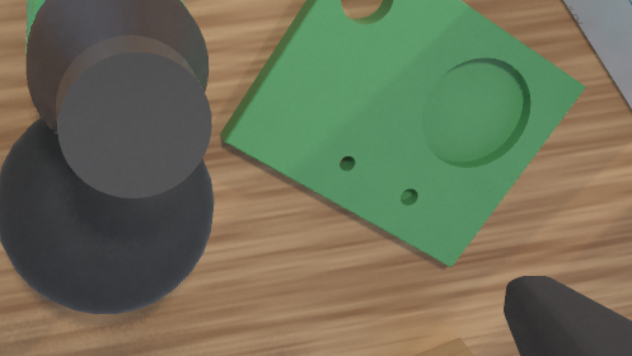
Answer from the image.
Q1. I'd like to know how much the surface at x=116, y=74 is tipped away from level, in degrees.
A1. ~0 deg

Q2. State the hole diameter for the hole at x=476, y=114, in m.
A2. ~0.040m

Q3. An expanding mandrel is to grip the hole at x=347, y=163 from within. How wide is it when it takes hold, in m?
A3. ~0.006m

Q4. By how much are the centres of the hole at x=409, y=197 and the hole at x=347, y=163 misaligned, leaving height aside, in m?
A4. ~0.028m

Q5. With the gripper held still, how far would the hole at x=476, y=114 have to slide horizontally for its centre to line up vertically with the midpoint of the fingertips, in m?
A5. ~0.135m

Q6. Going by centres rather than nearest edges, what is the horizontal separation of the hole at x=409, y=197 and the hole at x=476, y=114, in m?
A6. ~0.037m

